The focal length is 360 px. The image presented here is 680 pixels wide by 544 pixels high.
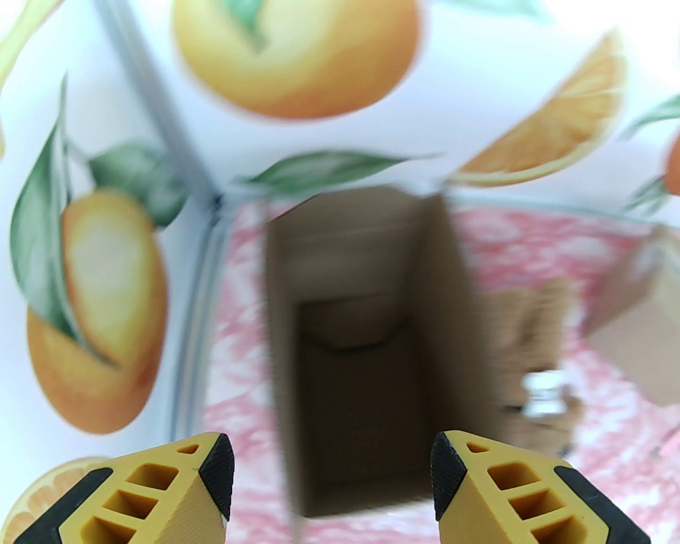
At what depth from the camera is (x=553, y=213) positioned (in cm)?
49.8

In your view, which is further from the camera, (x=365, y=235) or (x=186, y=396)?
(x=186, y=396)

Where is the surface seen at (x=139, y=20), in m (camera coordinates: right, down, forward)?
(-0.215, -0.283, 0.272)

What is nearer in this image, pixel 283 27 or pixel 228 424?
pixel 283 27

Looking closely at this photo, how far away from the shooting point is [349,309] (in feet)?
1.400

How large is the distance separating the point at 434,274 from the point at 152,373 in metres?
0.385

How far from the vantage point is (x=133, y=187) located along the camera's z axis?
382mm

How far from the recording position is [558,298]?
29.4 centimetres

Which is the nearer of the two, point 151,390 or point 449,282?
point 449,282

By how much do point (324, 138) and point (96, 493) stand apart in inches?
18.57

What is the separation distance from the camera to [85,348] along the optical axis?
30.2 cm

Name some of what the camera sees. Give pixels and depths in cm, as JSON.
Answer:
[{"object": "box", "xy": [350, 330], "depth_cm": 43.1}]

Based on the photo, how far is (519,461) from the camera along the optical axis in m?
0.067

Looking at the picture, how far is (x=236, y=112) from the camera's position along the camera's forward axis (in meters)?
0.419

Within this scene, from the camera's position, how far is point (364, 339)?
43.0 centimetres

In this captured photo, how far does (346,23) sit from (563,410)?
0.449m

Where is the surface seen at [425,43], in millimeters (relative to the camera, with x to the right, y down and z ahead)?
(101, -245, 310)

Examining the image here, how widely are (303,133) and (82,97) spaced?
292mm
